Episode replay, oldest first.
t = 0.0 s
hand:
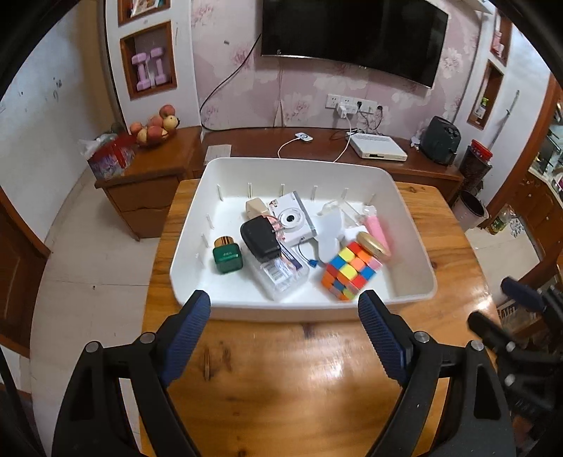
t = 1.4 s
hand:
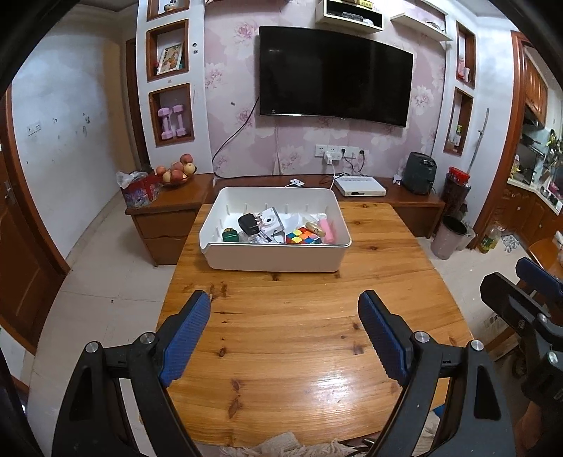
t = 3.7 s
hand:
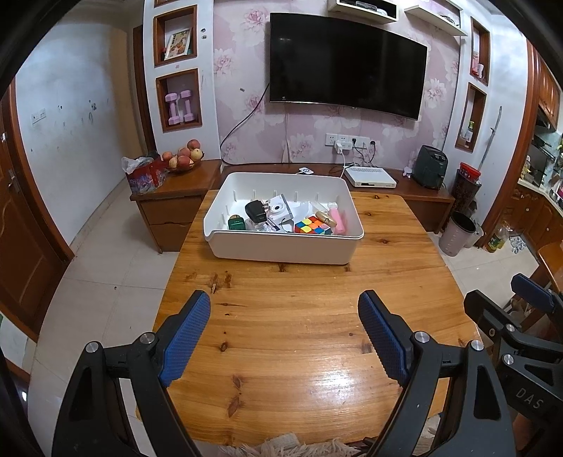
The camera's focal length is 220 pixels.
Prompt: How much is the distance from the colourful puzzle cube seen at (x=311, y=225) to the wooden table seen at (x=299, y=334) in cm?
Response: Approximately 21.9cm.

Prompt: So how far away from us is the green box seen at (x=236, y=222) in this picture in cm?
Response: Approximately 47.0cm.

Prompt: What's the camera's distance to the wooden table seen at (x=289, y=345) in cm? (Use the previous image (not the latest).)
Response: Approximately 32.8cm.

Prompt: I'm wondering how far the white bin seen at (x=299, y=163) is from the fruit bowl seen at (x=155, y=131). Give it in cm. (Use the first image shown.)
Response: Approximately 79.4cm.

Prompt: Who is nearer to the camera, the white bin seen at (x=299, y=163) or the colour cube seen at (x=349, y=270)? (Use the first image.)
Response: The colour cube.

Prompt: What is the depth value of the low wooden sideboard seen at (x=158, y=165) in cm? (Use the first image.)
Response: Approximately 74.5cm.

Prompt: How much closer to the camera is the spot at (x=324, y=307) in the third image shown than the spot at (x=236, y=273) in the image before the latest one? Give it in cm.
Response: 8.9cm.

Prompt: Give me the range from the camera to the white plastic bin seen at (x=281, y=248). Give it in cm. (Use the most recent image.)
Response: Approximately 39.9cm.

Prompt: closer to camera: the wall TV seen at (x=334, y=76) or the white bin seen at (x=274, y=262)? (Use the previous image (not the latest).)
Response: The white bin.

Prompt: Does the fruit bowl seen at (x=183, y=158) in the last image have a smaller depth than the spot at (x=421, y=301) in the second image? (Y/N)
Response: N.

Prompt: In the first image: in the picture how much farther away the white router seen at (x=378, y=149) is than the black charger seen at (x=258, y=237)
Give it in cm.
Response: Approximately 76.7cm.

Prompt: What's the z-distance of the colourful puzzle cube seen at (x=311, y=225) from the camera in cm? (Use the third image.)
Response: Approximately 44.2cm.

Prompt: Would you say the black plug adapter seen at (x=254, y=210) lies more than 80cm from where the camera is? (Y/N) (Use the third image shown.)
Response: N.

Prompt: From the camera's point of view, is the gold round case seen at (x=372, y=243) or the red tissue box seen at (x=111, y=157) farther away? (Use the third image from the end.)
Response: The red tissue box.

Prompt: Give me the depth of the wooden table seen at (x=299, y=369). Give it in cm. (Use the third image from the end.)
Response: Approximately 22.6cm.

